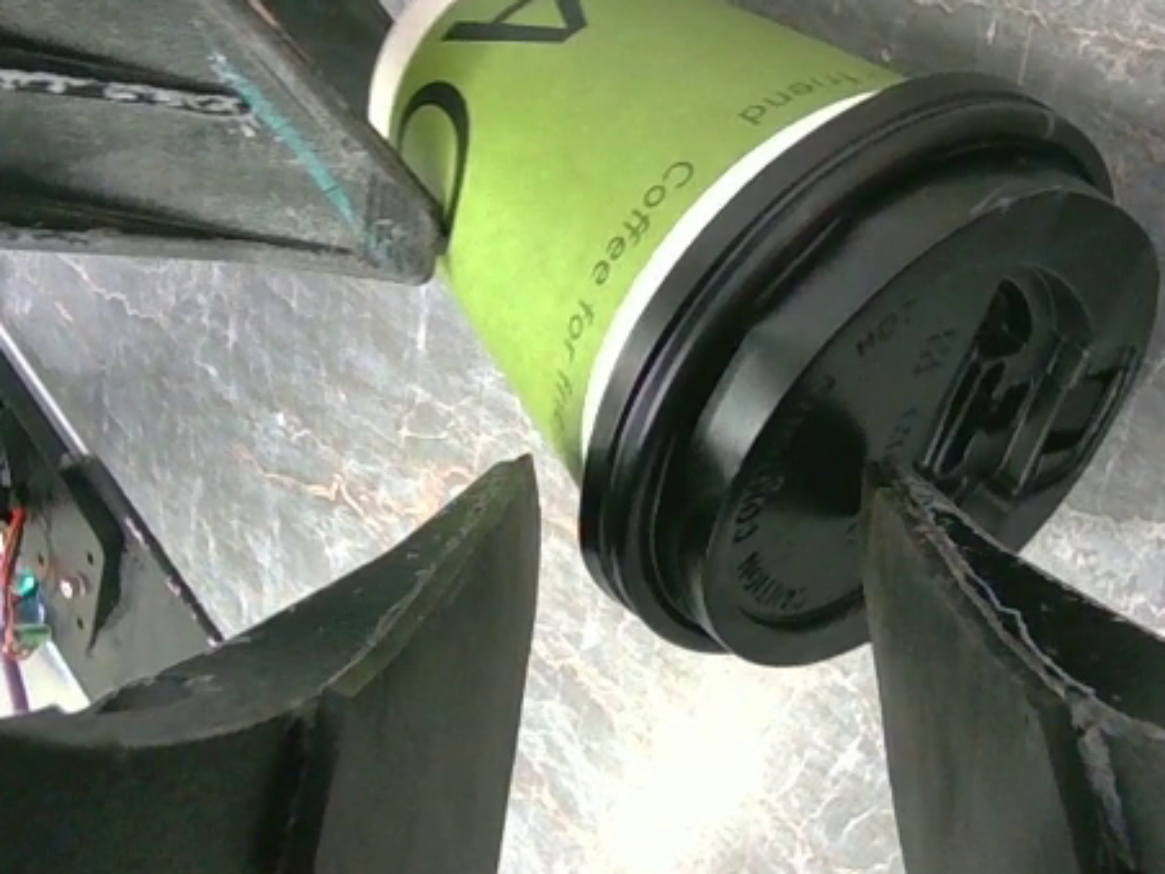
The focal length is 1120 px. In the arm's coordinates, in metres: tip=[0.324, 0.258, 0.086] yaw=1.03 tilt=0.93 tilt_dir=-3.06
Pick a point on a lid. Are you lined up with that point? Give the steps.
Lid: pixel (900, 315)
Spot straight below the gripper: (696, 482)
Offset right in the picture ≈ 0.029 m
Offset up in the picture ≈ 0.025 m
Picture right, in the arm's axes = (cos(yaw), sin(yaw)) = (cos(1.03), sin(1.03)) = (0.515, 0.857)
Picture up, in the arm's axes = (-sin(yaw), cos(yaw)) = (-0.857, 0.515)
Move = offset right × picture right + offset up × picture up = 0.029 × (0.515, 0.857) + 0.025 × (-0.857, 0.515) = (-0.006, 0.038) m
Goal = tip + move = (0.324, 0.258) + (-0.006, 0.038) = (0.318, 0.296) m
Length of the move = √((-0.006)² + 0.038²) = 0.038 m
Lined up (within 0.02 m)? 0.038 ≥ 0.02, so no
